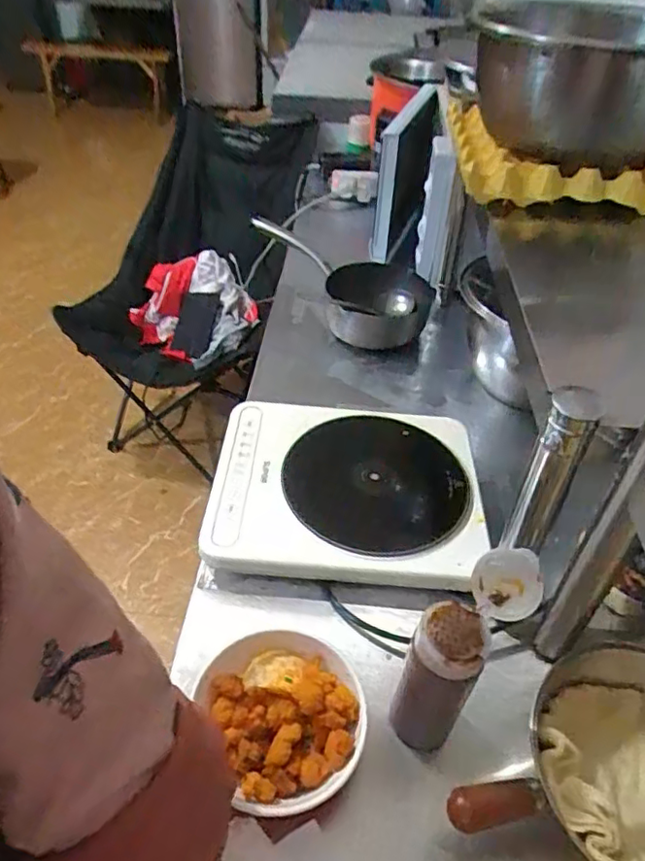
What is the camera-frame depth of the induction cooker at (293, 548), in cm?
71.5
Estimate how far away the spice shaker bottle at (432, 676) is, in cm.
47.6
